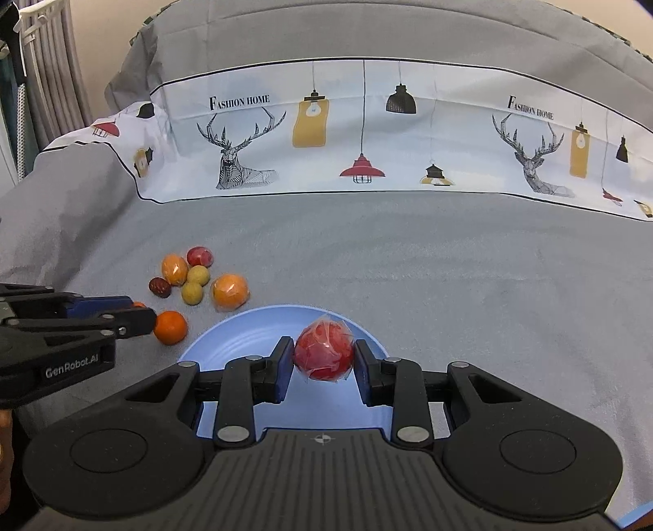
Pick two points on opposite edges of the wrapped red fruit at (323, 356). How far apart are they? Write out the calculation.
True span ~ 2.9 cm
Endpoints: (321, 380), (328, 317)
Apparent span = sqrt((328 - 321)**2 + (380 - 317)**2) = 63 px
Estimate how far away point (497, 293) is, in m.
0.317
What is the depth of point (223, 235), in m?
0.425
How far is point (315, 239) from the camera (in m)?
0.405
